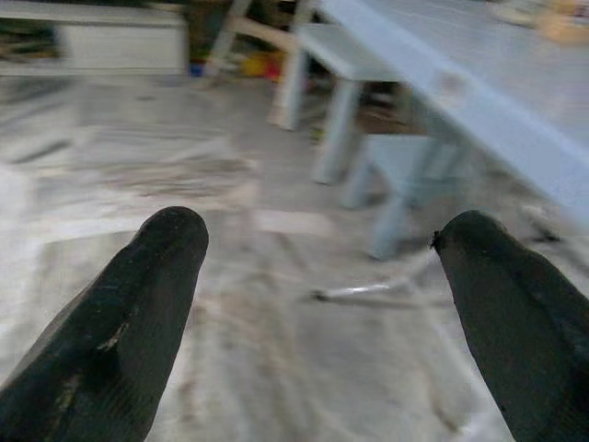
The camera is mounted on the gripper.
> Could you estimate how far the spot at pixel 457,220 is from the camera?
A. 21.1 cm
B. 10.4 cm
B. 10.4 cm
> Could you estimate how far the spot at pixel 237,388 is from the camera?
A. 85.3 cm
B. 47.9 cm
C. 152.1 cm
A. 85.3 cm
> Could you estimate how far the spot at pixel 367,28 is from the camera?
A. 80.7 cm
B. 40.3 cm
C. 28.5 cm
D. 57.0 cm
D. 57.0 cm
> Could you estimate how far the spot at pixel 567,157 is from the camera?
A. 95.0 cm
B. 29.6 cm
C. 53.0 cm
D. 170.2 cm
B. 29.6 cm
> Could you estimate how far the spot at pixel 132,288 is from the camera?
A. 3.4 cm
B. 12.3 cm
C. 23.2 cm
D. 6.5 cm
D. 6.5 cm
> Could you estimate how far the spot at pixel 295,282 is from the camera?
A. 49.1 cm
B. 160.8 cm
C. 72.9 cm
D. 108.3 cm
D. 108.3 cm
